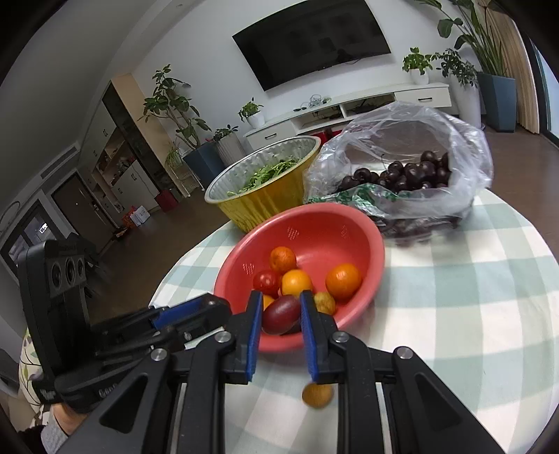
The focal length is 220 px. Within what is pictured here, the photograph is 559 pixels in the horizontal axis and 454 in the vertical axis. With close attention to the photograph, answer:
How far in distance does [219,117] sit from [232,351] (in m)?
2.69

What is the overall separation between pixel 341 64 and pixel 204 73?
150.0 centimetres

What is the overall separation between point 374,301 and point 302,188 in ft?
0.67

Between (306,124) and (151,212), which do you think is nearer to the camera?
(306,124)

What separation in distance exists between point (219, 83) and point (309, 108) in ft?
3.62

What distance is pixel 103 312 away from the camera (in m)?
1.77

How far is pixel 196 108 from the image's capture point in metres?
2.13

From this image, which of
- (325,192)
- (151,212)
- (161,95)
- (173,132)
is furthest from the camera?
(151,212)

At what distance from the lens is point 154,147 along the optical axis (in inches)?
95.13

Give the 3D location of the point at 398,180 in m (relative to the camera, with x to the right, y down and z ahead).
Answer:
(0.174, -0.092, 0.272)

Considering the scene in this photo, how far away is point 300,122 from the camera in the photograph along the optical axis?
1.91 meters

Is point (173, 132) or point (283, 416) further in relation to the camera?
point (173, 132)

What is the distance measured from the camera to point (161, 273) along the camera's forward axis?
5.491ft

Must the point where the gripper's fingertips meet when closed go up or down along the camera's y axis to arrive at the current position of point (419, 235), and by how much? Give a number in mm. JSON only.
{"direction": "up", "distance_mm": 45}

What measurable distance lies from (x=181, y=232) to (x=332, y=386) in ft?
7.17

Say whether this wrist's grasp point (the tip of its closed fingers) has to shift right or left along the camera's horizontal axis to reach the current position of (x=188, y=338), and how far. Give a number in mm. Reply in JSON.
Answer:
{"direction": "left", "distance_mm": 63}

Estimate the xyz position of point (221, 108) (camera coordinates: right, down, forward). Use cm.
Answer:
(-68.5, -157.0, 208.2)

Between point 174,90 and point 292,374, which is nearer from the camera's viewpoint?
point 292,374

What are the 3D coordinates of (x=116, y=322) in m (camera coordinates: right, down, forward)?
(-0.143, 0.070, 0.137)

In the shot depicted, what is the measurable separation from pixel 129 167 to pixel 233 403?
3.99 m

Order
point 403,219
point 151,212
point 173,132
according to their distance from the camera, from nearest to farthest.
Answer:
1. point 403,219
2. point 173,132
3. point 151,212

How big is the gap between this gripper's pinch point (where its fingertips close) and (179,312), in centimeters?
9.3

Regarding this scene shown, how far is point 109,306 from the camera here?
5.879 feet

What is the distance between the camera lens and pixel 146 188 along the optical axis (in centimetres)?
310.7

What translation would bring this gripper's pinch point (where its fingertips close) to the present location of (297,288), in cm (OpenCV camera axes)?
(1.7, 1.3, 9.9)

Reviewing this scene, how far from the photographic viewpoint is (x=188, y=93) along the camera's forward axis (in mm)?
1992

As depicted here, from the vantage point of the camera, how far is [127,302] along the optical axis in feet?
5.35
